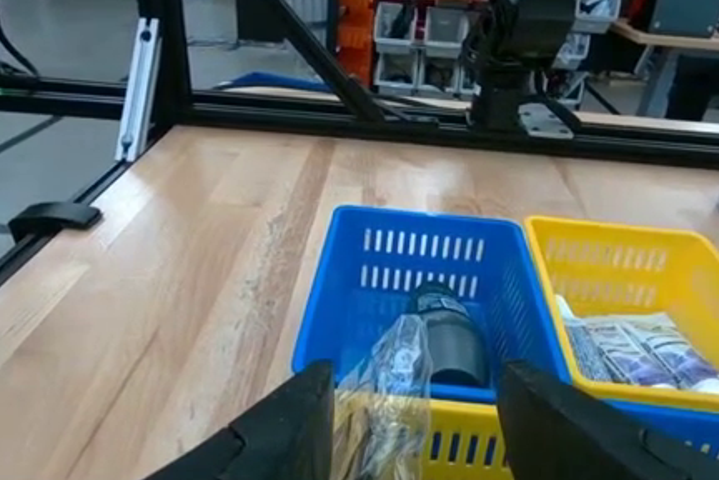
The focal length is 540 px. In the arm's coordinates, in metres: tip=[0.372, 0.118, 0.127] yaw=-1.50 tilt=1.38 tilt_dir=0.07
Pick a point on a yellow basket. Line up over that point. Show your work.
Yellow basket: at (623, 269)
Where the gripper would land: below the picture
Gap right in the picture: about 0.156 m
Gap up in the picture: about 0.213 m
Picture right, in the arm's axes = (cos(yaw), sin(yaw)) = (cos(-1.50), sin(-1.50)) = (0.071, -0.997)
Picture up, in the arm's axes = (-sin(yaw), cos(yaw)) = (0.997, 0.071)
Move = gap right * picture right + gap up * picture up = 0.156 * (0.071, -0.997) + 0.213 * (0.997, 0.071) = (0.223, -0.140) m
Goal = tip + move = (0.372, 0.118) + (0.223, -0.140) = (0.595, -0.022) m
Distance to move = sqrt(0.223^2 + (-0.140)^2) = 0.263 m
Already lined up (within 0.02 m)? 0.263 >= 0.02, so no
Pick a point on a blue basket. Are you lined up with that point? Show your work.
Blue basket: at (390, 249)
Where the gripper would land: below the picture
Gap right in the picture: about 0.009 m
Gap up in the picture: about 0.219 m
Picture right, in the arm's axes = (cos(yaw), sin(yaw)) = (cos(-1.50), sin(-1.50)) = (0.071, -0.997)
Picture up, in the arm's axes = (-sin(yaw), cos(yaw)) = (0.997, 0.071)
Move = gap right * picture right + gap up * picture up = 0.009 * (0.071, -0.997) + 0.219 * (0.997, 0.071) = (0.219, 0.007) m
Goal = tip + move = (0.372, 0.118) + (0.219, 0.007) = (0.591, 0.125) m
Distance to move = sqrt(0.219^2 + 0.007^2) = 0.219 m
Lined up (within 0.02 m)? 0.219 >= 0.02, so no
